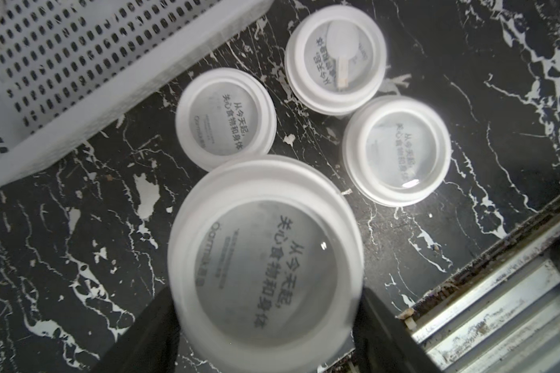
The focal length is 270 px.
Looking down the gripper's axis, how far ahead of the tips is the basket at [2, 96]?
Around 18.5 centimetres.
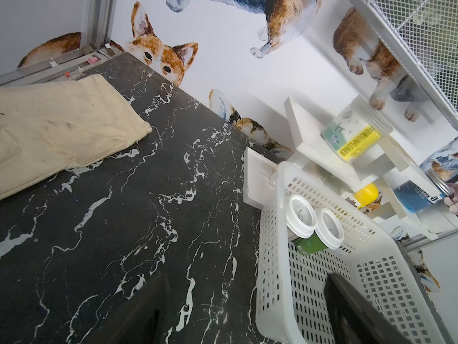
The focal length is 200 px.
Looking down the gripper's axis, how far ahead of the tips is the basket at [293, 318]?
Around 4.9 centimetres.
